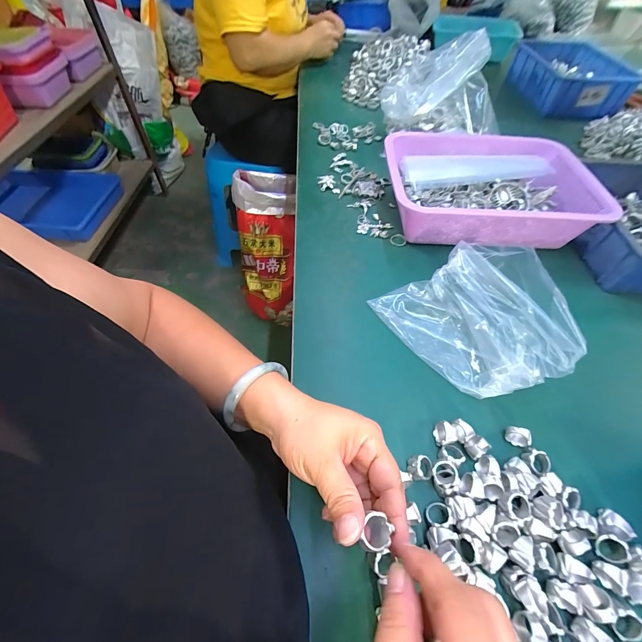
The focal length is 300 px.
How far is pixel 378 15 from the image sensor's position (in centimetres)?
106.8

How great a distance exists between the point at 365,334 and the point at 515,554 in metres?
0.24

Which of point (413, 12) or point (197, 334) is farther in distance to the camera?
point (413, 12)

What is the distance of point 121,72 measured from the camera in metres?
1.25

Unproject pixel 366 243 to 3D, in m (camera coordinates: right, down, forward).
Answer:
(0.071, -0.119, 0.469)

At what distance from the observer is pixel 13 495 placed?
11.2 cm

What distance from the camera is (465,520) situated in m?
0.25

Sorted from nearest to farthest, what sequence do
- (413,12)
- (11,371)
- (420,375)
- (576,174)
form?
1. (11,371)
2. (420,375)
3. (576,174)
4. (413,12)

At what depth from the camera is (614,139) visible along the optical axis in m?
0.65

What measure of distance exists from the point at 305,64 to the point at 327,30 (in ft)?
0.33

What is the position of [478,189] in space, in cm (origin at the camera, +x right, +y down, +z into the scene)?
(25.6, -21.2, 49.3)

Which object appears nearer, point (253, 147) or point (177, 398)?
point (177, 398)

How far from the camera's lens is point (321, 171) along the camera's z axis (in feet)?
1.93

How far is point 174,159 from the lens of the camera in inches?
65.42

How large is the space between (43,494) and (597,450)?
438mm

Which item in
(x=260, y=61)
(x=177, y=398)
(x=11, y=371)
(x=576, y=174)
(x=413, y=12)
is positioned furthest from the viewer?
(x=413, y=12)

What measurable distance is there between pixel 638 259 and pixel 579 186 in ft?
0.45

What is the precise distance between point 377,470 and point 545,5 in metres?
1.74

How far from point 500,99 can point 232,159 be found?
0.89 meters

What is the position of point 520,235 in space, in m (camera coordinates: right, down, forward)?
(0.301, -0.129, 0.459)

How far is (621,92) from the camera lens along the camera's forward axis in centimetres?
71.9

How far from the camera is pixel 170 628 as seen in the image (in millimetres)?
126

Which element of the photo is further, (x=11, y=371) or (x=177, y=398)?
(x=177, y=398)
